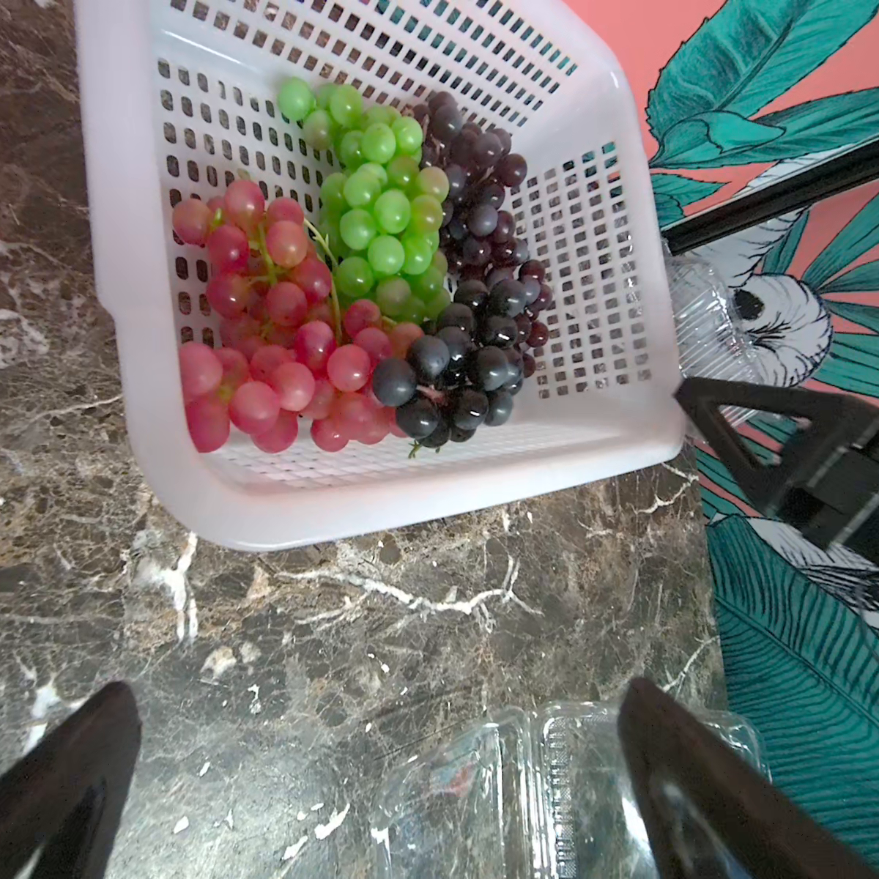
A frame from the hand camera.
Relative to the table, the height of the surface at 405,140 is 63 millimeters.
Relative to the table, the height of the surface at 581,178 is 72 millimeters.
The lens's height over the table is 231 millimeters.
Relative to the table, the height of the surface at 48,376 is 0 millimeters.
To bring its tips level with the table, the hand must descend 150 millimeters.
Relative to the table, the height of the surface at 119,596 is 0 millimeters.
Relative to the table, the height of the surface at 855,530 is 186 millimeters.
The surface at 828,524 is 177 millimeters above the table.
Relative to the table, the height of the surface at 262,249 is 40 millimeters.
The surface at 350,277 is 46 millimeters above the table.
